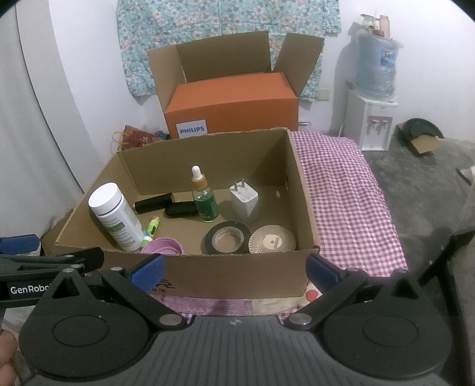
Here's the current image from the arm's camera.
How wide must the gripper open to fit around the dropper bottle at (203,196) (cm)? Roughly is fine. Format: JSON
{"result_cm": 3}
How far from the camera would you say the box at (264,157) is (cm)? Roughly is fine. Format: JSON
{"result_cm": 35}
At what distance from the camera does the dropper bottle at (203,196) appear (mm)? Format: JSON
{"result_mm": 316}
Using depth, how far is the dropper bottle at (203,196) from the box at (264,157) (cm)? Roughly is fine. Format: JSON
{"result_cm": 12}
